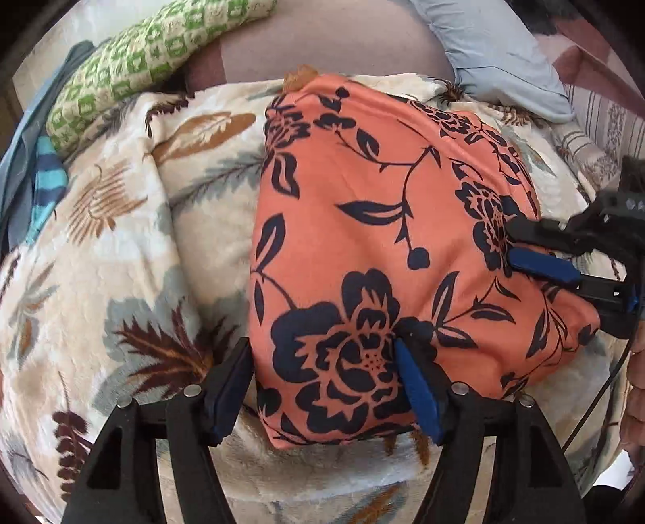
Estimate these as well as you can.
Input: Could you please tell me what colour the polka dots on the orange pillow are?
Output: No polka dots; it has dark floral designs.
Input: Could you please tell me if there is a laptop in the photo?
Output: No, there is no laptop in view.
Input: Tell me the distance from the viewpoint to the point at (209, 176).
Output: 8.2 in
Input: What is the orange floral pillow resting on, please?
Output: A cream blanket with leaf prints.
